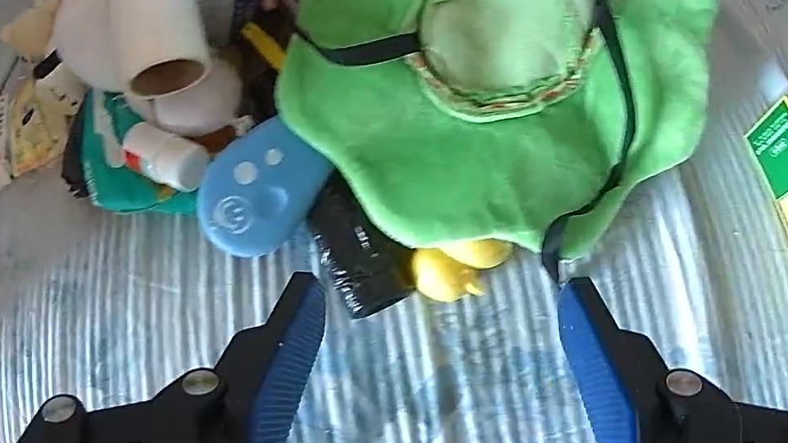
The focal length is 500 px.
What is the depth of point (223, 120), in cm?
24.8
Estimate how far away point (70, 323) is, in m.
0.24
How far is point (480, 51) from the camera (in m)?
0.23
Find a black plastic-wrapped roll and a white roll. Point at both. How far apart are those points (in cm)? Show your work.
Black plastic-wrapped roll: pixel (363, 261), depth ≈ 23.4 cm
White roll: pixel (162, 54), depth ≈ 19.8 cm
Difference across the image ≈ 12.9 cm
Depth difference = 23.4 - 19.8 = 3.6 cm
Straight-line distance = sqrt(difference across the image^2 + depth difference^2) = sqrt(12.9^2 + 3.6^2) = 13.4 cm
